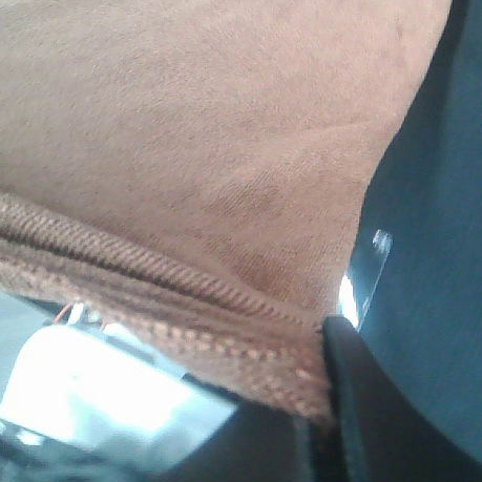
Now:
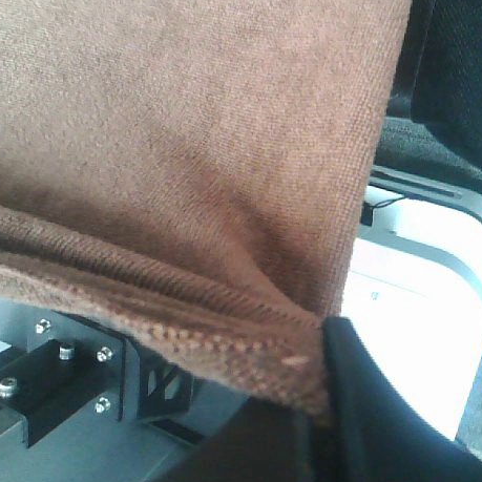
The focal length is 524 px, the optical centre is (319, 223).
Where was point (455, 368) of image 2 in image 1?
out of view
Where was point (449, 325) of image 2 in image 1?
out of view
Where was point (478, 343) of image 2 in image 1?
out of view
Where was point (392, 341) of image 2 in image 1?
out of view
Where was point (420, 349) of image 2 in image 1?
out of view
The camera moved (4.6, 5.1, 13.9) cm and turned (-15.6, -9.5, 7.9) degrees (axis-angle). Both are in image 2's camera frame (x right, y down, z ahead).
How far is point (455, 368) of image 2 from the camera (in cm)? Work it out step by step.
Match in image 1: out of view, so can't triangulate
Depth by eye ≈ 49.6 cm
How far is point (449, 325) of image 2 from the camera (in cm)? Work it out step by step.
Match in image 1: out of view, so can't triangulate
Depth by eye ≈ 49.4 cm
